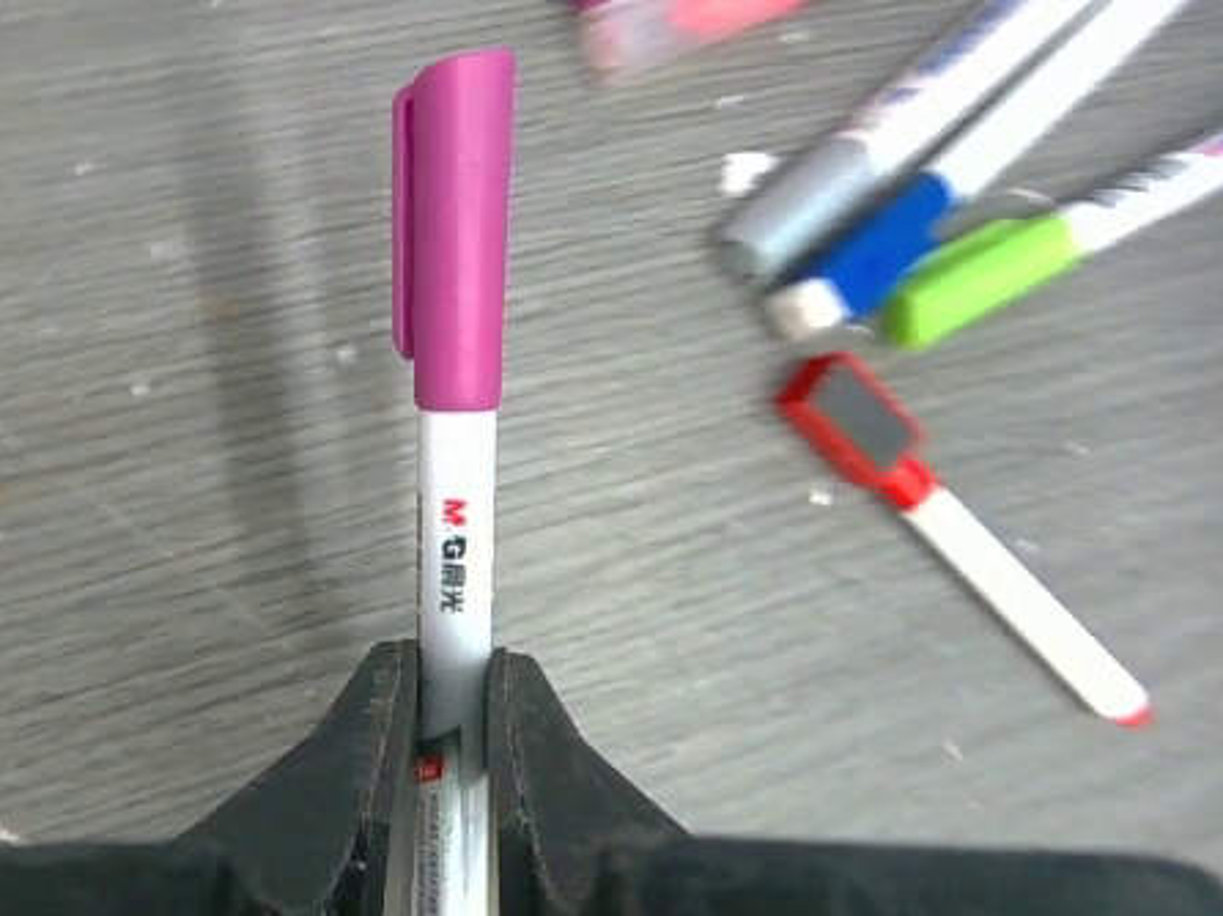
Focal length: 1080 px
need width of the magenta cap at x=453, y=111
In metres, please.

0.014 m

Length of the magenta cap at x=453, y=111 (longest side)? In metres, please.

0.041 m

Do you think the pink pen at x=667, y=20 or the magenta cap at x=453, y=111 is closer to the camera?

the magenta cap

